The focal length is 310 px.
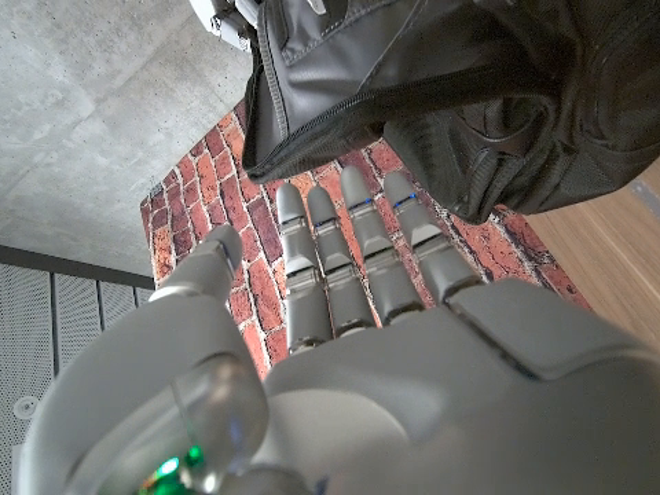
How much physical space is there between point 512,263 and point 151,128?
1.152 meters

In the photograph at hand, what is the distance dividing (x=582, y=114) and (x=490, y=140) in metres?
0.068

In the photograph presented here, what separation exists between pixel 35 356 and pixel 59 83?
90.9cm

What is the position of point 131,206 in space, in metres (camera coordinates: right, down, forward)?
(-0.870, -0.162, 1.289)

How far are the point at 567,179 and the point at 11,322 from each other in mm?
1621

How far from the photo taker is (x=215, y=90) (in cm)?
104.8

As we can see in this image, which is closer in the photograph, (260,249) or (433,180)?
(433,180)

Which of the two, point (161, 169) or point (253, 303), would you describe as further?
point (161, 169)

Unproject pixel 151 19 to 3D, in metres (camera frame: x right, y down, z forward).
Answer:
(-0.489, -0.571, 0.822)

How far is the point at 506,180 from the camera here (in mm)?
297

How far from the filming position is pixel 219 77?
3.348ft

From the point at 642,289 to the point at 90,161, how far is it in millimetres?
1432

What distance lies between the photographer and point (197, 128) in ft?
3.710

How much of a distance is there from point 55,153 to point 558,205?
4.356 feet

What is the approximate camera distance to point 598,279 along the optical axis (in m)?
0.466

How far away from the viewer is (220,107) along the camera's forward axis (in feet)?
3.616

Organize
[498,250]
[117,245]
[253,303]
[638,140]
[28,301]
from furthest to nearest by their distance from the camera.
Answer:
[117,245] > [28,301] > [253,303] > [498,250] > [638,140]

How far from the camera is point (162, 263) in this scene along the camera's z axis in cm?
89.6

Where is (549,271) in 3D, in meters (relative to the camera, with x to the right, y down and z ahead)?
(0.380, 0.039, 0.557)

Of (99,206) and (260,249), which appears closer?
(260,249)

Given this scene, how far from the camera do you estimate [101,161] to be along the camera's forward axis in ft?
3.492

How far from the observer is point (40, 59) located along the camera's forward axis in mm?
768

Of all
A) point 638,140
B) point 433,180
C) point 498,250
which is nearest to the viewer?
point 638,140
